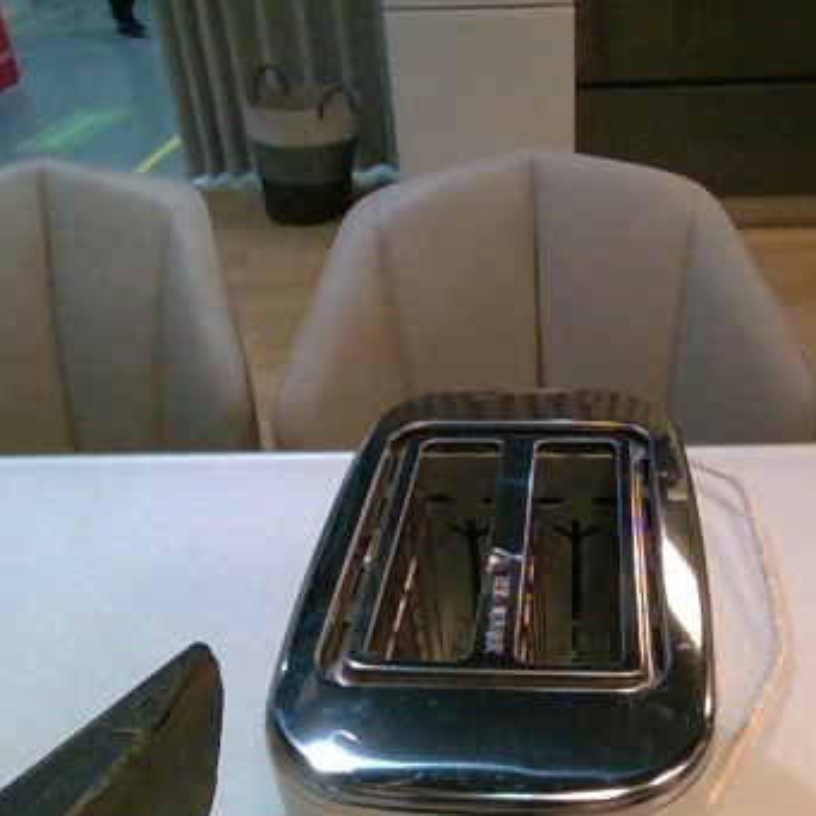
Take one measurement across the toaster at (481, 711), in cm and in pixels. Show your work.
True size: about 14.4 cm
Edge pixels: (269, 711), (714, 711)
Size in the image = 714 - 269 = 445 px
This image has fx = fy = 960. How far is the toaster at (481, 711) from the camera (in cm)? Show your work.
Depth = focal length * true size / size in the image = 960 * 14.4 / 445 = 31.1 cm
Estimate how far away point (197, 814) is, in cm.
9.3
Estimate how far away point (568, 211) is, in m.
0.925
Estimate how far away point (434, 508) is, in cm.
45.0
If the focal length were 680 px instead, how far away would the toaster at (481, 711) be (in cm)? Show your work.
Depth = focal length * true size / size in the image = 680 * 14.4 / 445 = 22.0 cm
